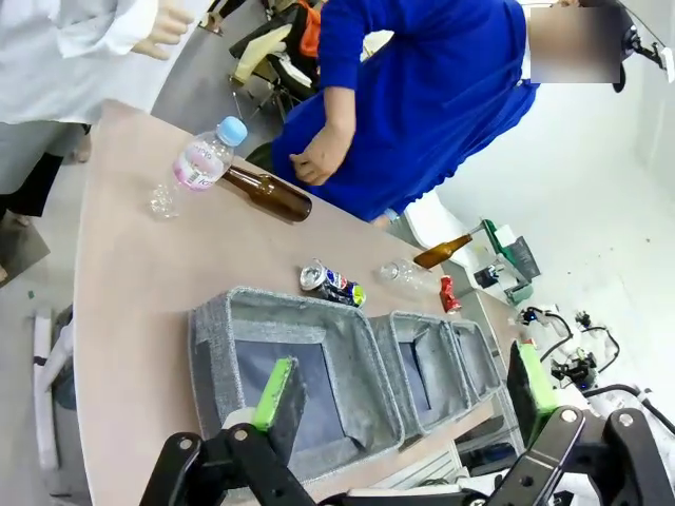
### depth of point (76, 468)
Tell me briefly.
Point (76, 468) appears at a camera distance of 0.806 m.

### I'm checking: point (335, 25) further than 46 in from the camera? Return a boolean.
False

